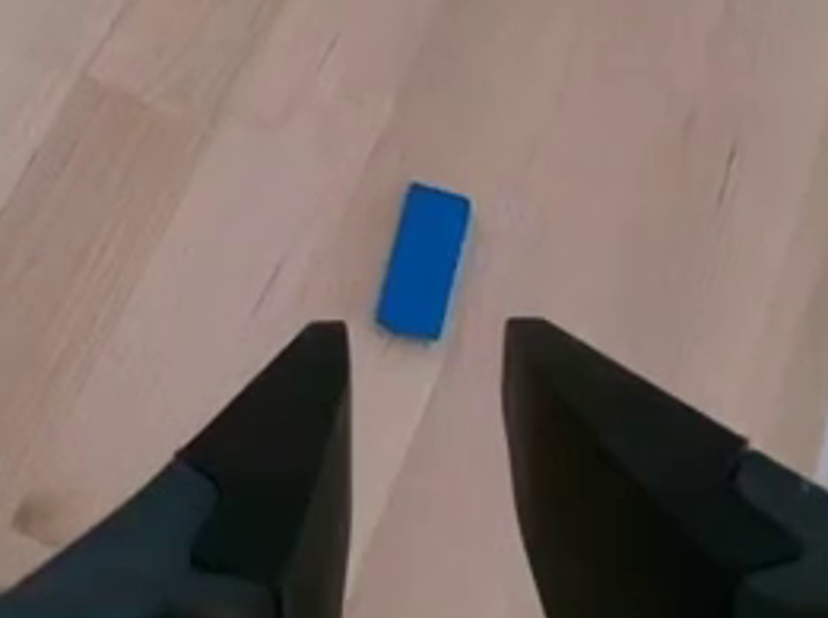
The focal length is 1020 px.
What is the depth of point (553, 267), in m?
0.33
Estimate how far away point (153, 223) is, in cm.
31.6
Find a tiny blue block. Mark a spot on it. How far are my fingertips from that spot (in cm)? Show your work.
Where the fingertips would meet: at (439, 376), depth ≈ 10.9 cm
Tiny blue block: at (423, 258), depth ≈ 32.1 cm
Ahead = object depth - fingertip depth = 32.1 - 10.9 = 21.2 cm
Right of the fingertips ≈ 1.5 cm
Down from the fingertips ≈ -0.1 cm
Straight-line distance = sqrt(ahead^2 + right^2 + down^2) = sqrt(21.2^2 + 1.5^2 + (-0.1)^2) = 21.3 cm
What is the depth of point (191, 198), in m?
0.32
